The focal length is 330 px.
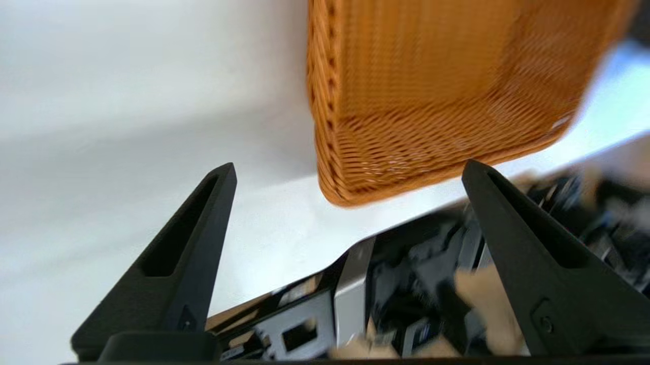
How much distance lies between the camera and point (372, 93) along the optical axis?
29.7 cm

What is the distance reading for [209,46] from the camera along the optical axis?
23.0cm

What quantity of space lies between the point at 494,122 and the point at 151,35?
0.310 metres

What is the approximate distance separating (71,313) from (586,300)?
362 mm

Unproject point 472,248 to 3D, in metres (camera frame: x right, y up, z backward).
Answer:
(0.266, -0.116, -0.610)

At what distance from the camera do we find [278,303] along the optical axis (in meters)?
0.438

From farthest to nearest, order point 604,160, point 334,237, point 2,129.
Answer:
point 604,160 → point 334,237 → point 2,129

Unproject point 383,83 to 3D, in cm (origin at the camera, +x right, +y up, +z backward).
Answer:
(4.8, 9.4, -29.7)

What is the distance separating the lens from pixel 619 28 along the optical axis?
0.926 feet

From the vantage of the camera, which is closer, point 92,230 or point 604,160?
point 92,230

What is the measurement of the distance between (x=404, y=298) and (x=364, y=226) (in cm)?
25.3

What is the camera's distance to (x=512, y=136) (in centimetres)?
32.1

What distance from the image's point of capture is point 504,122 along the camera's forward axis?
33.3cm

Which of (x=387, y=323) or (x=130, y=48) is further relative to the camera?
(x=387, y=323)

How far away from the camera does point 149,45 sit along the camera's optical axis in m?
0.214

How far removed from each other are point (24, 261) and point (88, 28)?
0.593 ft

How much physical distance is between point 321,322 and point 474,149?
1.095 ft

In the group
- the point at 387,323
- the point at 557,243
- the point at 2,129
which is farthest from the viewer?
the point at 387,323

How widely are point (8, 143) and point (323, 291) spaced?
36.4cm

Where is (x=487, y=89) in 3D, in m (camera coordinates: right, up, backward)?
(0.174, 0.108, -0.360)

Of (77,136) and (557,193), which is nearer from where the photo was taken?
(77,136)

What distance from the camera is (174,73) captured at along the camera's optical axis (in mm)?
228

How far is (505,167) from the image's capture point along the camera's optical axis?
49.8 cm
